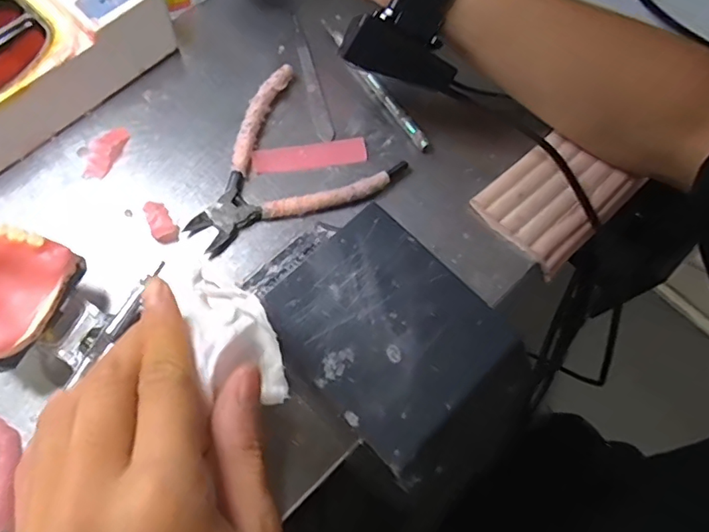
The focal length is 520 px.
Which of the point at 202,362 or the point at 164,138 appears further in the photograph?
the point at 164,138

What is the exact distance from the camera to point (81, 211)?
0.33 m

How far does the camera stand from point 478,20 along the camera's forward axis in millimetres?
330

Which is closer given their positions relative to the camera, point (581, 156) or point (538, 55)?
point (538, 55)

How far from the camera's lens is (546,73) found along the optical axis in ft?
1.11

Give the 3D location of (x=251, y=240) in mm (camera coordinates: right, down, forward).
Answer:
(-68, -17, 334)

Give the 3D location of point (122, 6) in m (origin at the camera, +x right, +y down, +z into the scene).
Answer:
(-0.157, -0.176, 0.323)

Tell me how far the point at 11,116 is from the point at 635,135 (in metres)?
0.39

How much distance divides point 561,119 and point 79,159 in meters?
0.33

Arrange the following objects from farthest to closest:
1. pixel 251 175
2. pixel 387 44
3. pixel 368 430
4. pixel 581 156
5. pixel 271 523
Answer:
pixel 581 156
pixel 251 175
pixel 387 44
pixel 368 430
pixel 271 523

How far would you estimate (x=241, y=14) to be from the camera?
0.41 meters

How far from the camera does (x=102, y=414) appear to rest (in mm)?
165

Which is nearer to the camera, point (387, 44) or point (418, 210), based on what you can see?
point (387, 44)

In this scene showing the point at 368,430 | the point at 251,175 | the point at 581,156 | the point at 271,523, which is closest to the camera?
the point at 271,523

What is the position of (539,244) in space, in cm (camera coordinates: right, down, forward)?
(11.5, -1.5, 35.3)

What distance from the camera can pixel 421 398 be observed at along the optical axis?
0.755ft

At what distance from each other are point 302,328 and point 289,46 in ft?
0.85

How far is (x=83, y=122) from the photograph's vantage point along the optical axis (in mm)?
352

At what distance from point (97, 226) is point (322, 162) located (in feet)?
0.52

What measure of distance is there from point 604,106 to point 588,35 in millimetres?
44

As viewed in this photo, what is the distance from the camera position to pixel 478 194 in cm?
35.8

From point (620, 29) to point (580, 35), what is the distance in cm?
2.2

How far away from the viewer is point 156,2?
1.116 feet
